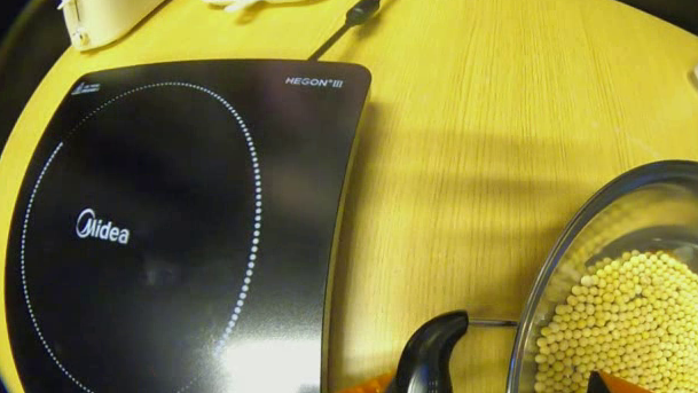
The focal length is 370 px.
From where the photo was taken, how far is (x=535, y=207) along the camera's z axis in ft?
0.697

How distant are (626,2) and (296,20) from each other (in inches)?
16.60

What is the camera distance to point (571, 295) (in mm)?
180

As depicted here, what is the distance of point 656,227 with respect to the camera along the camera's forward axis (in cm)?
16.9

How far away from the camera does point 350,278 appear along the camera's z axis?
20.3 centimetres

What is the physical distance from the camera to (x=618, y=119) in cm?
24.5

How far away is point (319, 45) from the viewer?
0.931 ft

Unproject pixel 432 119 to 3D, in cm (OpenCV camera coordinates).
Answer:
(5.5, -6.1, 24.7)

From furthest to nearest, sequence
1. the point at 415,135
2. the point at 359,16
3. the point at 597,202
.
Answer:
the point at 359,16 → the point at 415,135 → the point at 597,202

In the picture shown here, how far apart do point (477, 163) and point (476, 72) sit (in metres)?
0.097

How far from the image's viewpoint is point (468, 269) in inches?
7.83

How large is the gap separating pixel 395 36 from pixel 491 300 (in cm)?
24.9

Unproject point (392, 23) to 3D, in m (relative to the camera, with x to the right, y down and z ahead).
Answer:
(0.023, -0.174, 0.296)

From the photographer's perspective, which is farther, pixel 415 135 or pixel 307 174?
pixel 415 135

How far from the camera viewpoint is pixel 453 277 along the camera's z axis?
0.648 ft

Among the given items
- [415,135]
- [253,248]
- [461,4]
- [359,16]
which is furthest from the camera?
[461,4]

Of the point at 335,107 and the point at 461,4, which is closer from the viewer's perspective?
the point at 335,107

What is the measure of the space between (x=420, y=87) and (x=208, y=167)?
0.164m

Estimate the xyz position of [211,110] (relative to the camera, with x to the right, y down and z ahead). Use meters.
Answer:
(-0.085, -0.055, 0.201)

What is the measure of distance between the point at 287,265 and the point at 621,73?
1.150 ft

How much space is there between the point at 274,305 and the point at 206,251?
44 mm

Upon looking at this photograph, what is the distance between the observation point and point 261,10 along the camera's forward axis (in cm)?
31.4

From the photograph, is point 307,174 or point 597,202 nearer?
point 597,202
